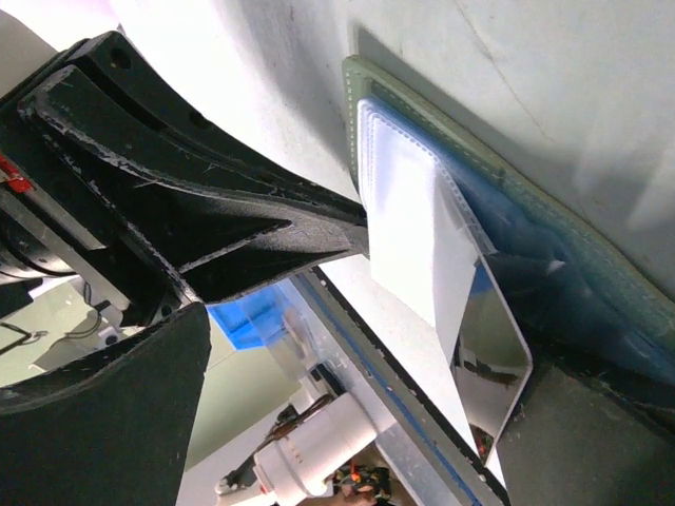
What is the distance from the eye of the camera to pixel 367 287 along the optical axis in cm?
26.4

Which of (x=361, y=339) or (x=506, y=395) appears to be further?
(x=361, y=339)

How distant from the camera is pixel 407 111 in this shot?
0.384 ft

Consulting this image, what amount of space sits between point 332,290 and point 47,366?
69.3 centimetres

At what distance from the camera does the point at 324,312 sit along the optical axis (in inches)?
16.77

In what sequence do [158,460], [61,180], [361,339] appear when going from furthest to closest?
[361,339], [61,180], [158,460]

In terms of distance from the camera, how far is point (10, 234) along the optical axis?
0.175 meters

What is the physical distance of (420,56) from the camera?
0.106 metres

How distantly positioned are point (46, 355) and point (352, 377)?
63.0 centimetres

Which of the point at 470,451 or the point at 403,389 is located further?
the point at 403,389

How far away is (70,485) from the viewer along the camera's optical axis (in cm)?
7.3

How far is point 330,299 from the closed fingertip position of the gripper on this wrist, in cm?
23.5

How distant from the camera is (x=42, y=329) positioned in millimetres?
947

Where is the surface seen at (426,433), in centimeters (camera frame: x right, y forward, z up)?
(6.9, 34.8, -14.0)

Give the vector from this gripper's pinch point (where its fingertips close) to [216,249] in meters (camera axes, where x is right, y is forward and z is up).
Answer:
(-0.047, 0.026, 0.019)

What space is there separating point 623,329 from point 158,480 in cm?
10.9

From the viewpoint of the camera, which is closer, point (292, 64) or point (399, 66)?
point (399, 66)

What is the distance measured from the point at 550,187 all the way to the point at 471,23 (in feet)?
0.118

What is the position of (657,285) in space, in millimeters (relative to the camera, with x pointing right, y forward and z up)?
(59, 83, -6)

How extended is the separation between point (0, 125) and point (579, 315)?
0.524 feet

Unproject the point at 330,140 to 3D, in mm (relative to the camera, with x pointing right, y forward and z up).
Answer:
(-3, 185, 46)

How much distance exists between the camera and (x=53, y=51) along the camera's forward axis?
16.2cm

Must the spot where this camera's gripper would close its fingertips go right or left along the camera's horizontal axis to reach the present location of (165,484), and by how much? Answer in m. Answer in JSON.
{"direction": "left", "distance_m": 0.043}

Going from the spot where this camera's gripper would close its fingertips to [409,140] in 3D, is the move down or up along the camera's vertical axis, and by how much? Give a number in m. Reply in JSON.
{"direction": "up", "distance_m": 0.046}

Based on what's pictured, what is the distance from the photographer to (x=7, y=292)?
0.234 meters

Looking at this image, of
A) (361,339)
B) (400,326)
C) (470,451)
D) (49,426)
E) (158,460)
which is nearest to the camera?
(49,426)

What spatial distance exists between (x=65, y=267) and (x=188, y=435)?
10.5 cm
